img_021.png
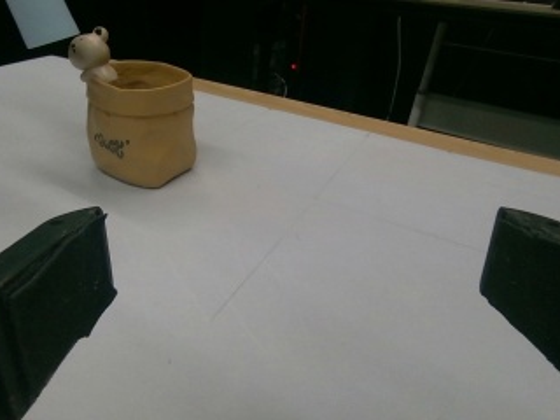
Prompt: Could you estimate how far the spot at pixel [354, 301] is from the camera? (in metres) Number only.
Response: 0.207

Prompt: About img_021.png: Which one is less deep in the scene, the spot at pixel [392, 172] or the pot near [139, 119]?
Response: pot near [139, 119]

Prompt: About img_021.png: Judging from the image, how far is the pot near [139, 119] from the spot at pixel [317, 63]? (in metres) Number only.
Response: 1.761

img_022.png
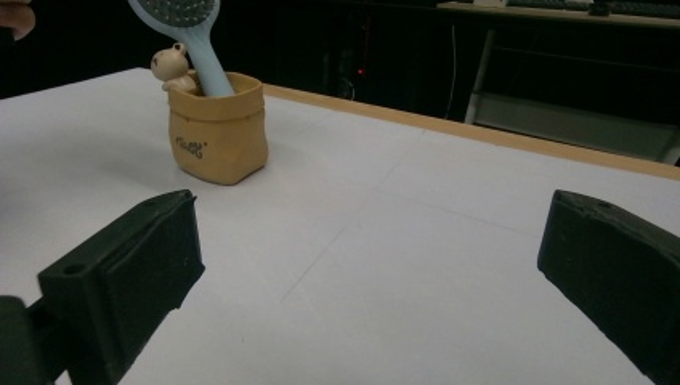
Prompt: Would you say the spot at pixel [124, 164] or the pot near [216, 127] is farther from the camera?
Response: spot at pixel [124, 164]

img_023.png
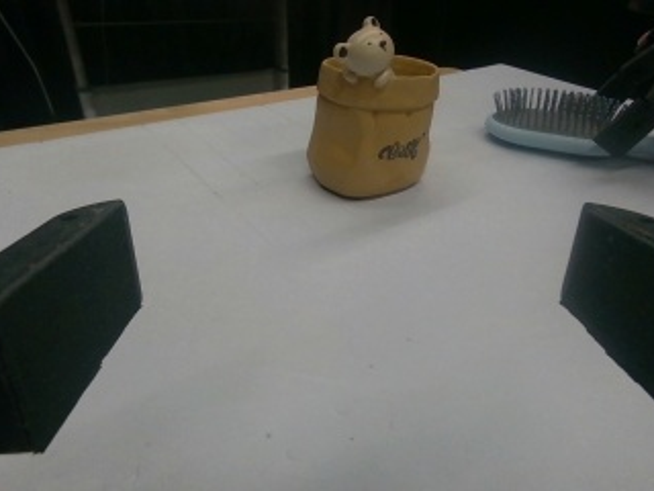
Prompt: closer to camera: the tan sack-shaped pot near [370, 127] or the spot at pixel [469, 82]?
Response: tan sack-shaped pot near [370, 127]

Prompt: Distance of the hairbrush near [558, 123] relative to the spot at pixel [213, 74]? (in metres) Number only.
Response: 1.579

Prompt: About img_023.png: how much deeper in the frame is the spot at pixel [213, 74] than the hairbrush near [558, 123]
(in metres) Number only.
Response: 1.329

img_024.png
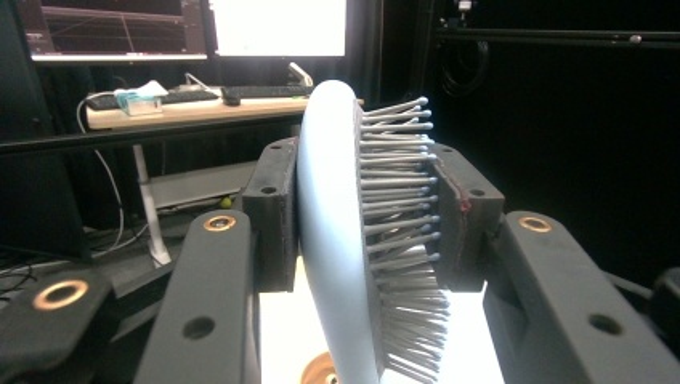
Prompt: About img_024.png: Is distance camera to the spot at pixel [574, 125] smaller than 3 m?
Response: Yes.

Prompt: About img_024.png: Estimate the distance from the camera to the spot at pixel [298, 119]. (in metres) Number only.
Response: 1.227

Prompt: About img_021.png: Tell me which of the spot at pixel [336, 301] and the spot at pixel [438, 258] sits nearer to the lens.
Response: spot at pixel [336, 301]

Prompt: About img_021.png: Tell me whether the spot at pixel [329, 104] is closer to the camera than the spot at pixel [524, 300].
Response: No.

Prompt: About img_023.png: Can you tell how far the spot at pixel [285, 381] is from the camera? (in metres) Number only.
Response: 0.171

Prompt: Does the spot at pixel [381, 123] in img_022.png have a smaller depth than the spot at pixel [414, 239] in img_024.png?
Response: No.

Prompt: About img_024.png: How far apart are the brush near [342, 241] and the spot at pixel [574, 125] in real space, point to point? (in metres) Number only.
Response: 1.277

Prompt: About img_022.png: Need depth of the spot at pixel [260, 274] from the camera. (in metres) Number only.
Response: 0.212

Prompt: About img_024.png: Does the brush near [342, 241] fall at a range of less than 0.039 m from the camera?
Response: No.

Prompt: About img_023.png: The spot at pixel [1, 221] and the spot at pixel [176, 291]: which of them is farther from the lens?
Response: spot at pixel [1, 221]

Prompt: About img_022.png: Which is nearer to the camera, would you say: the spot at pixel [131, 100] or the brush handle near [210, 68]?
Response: brush handle near [210, 68]

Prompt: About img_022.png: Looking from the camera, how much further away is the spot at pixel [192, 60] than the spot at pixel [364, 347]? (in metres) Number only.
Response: 0.105

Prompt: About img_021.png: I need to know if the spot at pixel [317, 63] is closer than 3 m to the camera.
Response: Yes.

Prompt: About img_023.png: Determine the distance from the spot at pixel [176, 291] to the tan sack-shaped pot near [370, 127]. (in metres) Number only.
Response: 0.145

